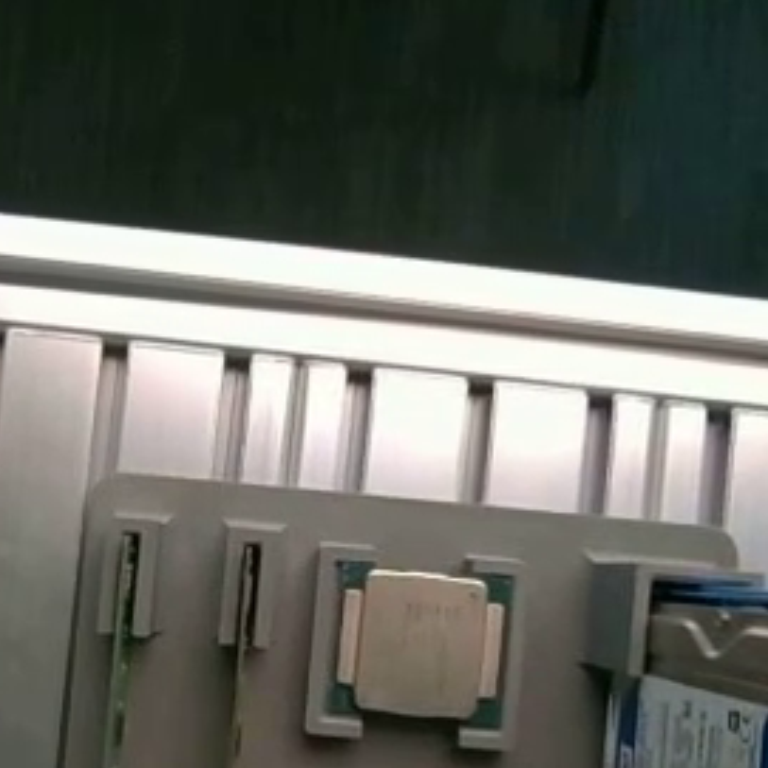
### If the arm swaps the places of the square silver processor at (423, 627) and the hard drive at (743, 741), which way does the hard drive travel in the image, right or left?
left

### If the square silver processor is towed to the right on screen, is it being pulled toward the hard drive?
yes

